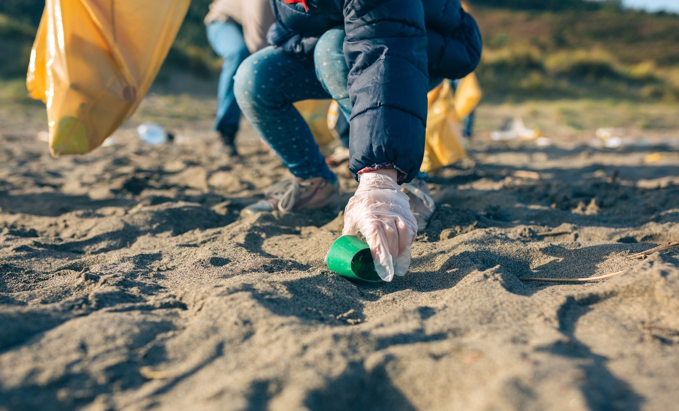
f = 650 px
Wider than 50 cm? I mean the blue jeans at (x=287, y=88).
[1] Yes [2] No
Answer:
2
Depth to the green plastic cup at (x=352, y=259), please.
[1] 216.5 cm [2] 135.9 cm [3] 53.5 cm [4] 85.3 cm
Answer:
4
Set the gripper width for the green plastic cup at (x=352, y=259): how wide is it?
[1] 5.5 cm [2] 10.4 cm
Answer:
1
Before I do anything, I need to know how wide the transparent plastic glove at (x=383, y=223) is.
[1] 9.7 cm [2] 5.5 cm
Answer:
1
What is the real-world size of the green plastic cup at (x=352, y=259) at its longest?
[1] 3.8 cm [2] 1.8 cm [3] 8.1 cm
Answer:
3
